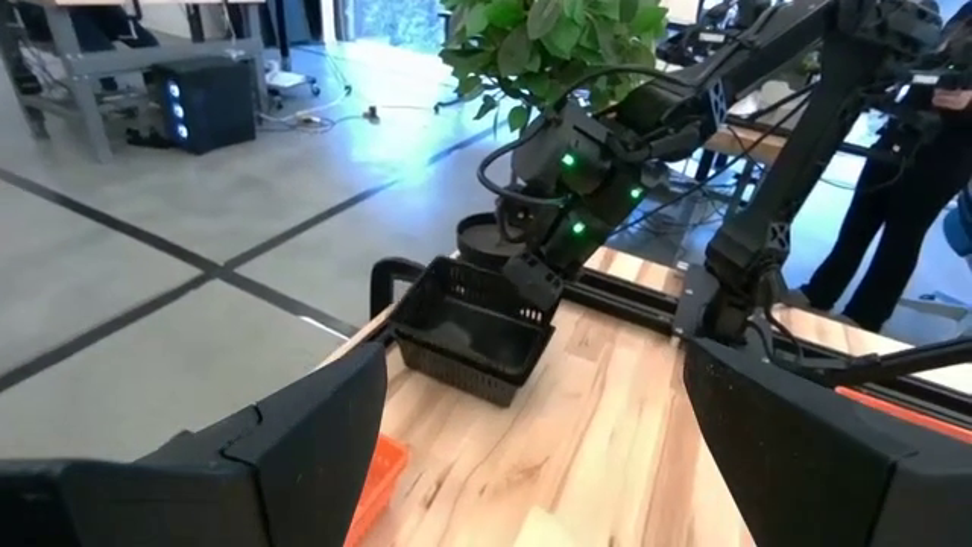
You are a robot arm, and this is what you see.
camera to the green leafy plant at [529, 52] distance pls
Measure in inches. Close to 17.4 in.
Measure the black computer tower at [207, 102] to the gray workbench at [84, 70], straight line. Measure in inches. approx 22.7 in
